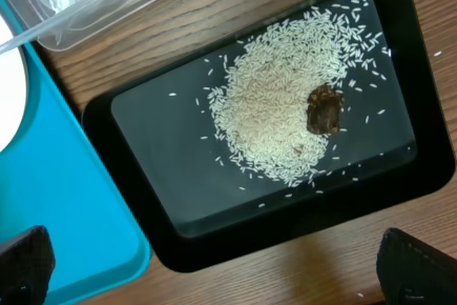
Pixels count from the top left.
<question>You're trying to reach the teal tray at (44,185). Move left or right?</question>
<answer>left</answer>
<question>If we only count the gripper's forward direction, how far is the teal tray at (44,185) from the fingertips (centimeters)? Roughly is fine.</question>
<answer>22 cm</answer>
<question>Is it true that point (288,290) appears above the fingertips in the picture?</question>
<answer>no</answer>
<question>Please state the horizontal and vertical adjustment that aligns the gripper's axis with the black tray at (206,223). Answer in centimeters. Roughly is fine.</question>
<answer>left by 1 cm, then down by 17 cm</answer>
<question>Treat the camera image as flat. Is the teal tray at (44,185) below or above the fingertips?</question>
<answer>above</answer>
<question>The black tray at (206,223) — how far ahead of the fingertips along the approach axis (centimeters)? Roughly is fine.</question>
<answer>20 cm</answer>
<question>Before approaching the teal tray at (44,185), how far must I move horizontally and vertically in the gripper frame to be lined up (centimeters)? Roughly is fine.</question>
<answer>left by 17 cm, then down by 13 cm</answer>
